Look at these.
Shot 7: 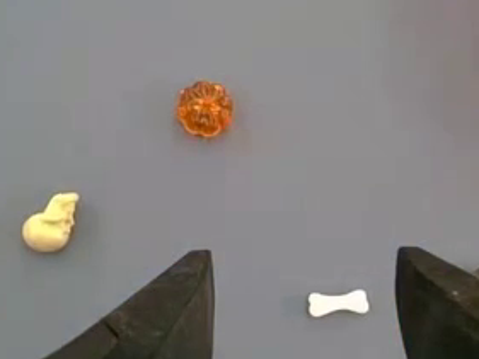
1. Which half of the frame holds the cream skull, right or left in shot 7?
left
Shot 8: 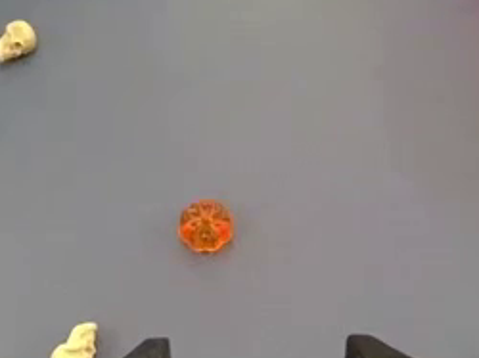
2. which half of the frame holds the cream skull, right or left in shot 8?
left
